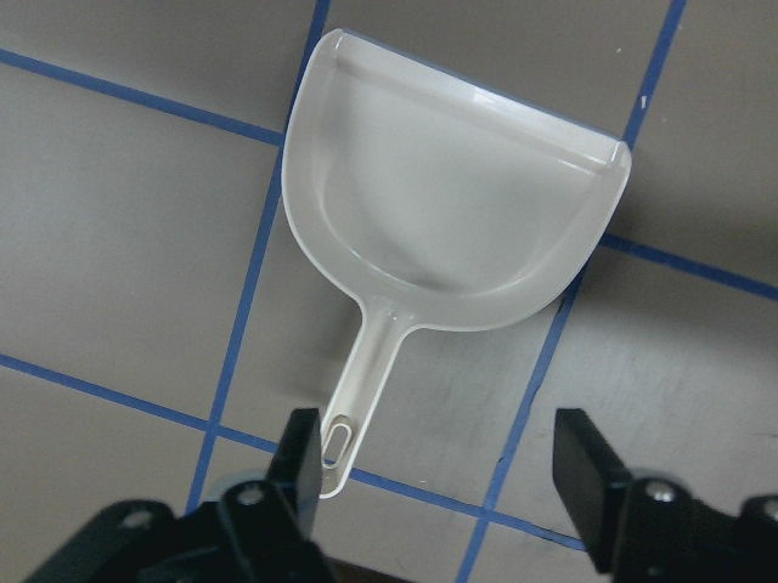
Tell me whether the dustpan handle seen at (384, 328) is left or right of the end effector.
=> Left, no doubt.
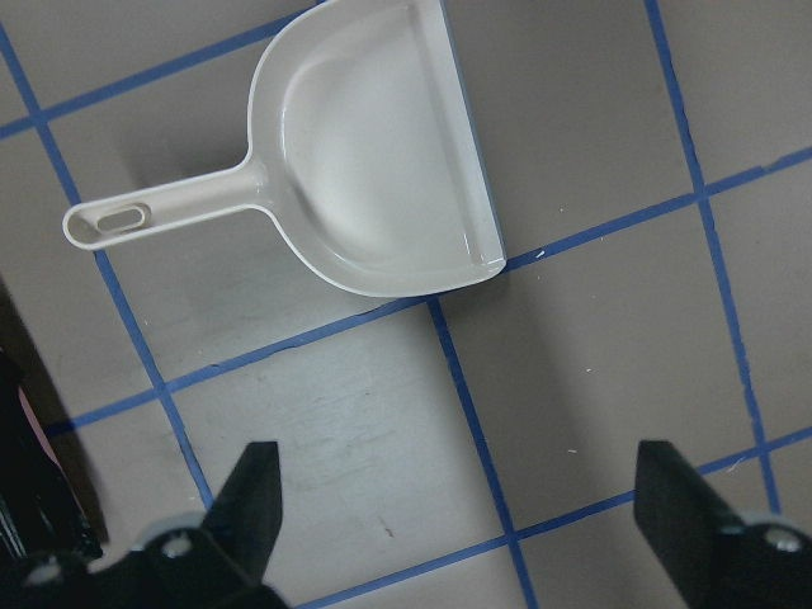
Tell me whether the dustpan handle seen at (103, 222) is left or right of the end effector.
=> Left, no doubt.
